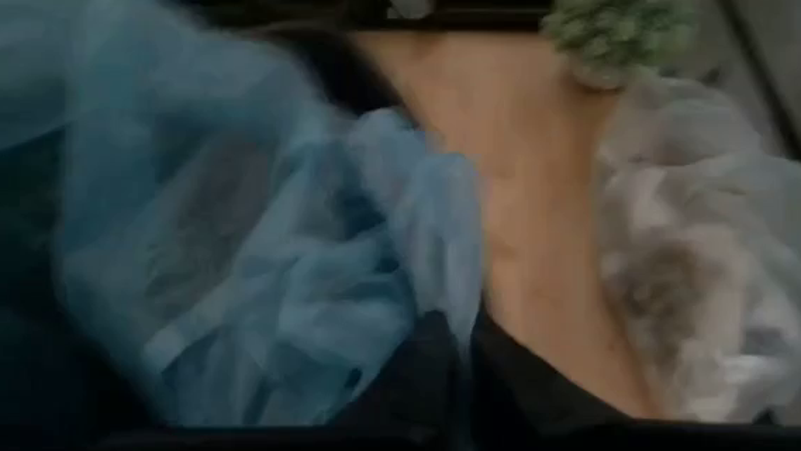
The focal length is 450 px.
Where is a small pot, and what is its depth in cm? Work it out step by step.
Pixel: (607, 30)
Edge pixels: (551, 42), (691, 42)
Apparent span = 691 − 551 = 140 px
Actual span ≈ 14.2 cm
Depth = focal length × actual span ÷ apparent span = 450 × 14.2 ÷ 140 = 45.6 cm
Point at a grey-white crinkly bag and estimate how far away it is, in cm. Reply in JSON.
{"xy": [697, 278], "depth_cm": 34.4}
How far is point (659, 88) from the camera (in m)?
0.457
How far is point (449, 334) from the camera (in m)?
0.088
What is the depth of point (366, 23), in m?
0.614
